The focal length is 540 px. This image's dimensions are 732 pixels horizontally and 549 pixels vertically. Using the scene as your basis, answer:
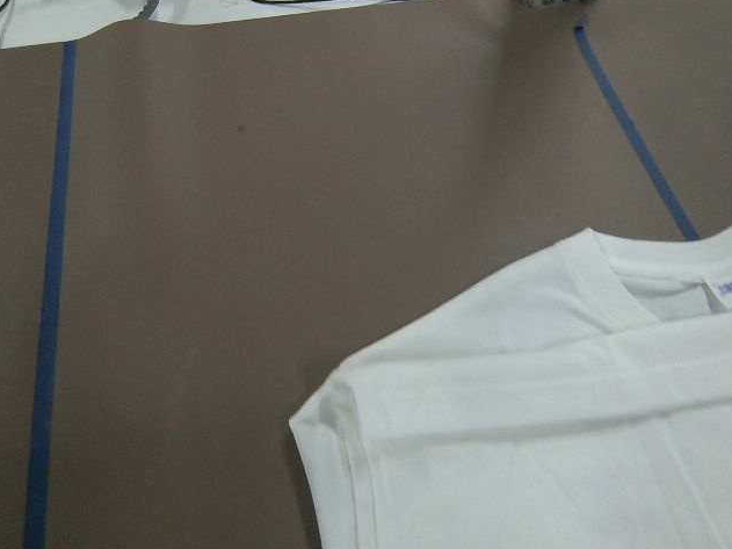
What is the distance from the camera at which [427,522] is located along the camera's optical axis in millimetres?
263

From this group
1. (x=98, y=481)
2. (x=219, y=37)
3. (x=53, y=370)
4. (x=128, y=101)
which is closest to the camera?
(x=98, y=481)

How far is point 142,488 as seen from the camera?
10.64 inches

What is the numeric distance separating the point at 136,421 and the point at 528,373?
0.214m

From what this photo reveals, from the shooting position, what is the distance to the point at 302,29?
17.09 inches

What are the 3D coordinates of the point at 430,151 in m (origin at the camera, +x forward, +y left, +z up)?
(0.378, -0.046, 0.086)

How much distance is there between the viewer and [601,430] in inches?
11.30

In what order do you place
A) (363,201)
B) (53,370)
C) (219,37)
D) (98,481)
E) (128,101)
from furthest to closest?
1. (219,37)
2. (128,101)
3. (363,201)
4. (53,370)
5. (98,481)

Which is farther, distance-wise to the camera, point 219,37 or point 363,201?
point 219,37

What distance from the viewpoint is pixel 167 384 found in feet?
0.969

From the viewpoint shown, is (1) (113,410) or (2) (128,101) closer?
(1) (113,410)

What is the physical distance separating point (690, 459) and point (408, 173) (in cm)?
23.4

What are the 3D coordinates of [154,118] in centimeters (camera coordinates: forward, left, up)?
(38.6, 15.1, 11.1)

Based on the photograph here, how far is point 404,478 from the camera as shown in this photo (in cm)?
27.3

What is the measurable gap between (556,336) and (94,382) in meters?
0.260

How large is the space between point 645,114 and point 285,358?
1.041 feet

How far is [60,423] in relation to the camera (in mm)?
284

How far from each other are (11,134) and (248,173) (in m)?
0.172

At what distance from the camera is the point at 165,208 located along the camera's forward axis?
1.148 feet

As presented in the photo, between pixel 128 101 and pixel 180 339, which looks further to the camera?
pixel 128 101

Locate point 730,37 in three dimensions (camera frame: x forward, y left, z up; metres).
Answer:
(0.443, -0.302, 0.196)

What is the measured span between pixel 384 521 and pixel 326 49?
341mm

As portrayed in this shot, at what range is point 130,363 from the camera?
0.300 meters
